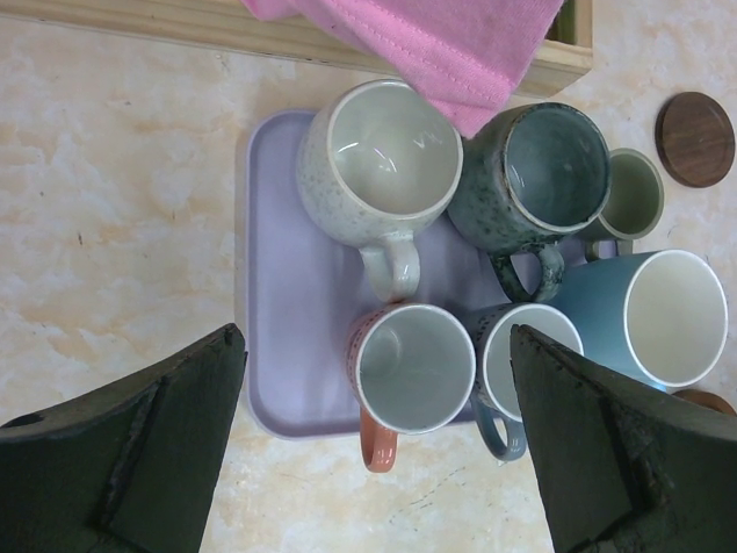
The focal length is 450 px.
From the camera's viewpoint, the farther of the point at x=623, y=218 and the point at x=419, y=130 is the point at x=623, y=218.
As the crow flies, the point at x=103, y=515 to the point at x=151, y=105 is 0.285 m.
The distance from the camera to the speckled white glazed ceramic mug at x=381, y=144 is 0.313 m.
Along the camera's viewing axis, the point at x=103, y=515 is 0.075 m out.
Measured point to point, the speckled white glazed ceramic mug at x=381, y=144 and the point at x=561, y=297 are 0.165 m apart.
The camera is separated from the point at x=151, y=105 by 0.296 m.
